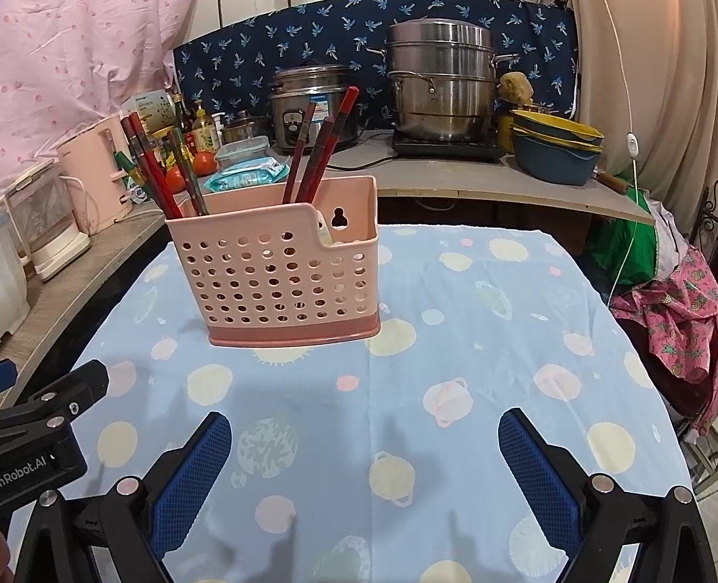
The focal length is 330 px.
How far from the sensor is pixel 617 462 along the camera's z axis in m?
0.184

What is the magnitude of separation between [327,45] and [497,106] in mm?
580

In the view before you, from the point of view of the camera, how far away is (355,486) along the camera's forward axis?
20.5 cm

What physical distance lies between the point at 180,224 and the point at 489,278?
0.346 m

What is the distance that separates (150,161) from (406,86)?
66.3 cm

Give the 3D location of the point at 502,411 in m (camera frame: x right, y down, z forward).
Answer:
(0.118, 0.097, 0.242)

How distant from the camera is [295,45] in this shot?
0.890 metres

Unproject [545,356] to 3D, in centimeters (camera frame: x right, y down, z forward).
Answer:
(18.3, 6.1, 28.6)

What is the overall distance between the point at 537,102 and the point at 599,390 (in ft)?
3.168

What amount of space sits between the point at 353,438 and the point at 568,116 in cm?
110.8

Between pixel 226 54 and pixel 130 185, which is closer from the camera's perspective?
pixel 130 185

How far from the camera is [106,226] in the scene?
58.2 centimetres

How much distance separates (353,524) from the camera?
0.182m

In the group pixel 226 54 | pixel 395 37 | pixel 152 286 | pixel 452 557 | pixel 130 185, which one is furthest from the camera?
pixel 226 54

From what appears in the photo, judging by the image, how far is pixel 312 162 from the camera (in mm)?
224

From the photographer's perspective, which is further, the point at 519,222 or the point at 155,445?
the point at 519,222

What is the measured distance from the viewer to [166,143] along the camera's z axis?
86.5 cm

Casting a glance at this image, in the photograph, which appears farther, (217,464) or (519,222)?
(519,222)

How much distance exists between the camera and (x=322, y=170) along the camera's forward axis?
23.0cm

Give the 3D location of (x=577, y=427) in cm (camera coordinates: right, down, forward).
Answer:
(18.5, 11.0, 21.8)

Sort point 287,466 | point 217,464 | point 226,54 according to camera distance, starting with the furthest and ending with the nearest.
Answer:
point 226,54, point 287,466, point 217,464

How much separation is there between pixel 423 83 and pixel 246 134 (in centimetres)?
60.9

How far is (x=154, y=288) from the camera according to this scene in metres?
0.418
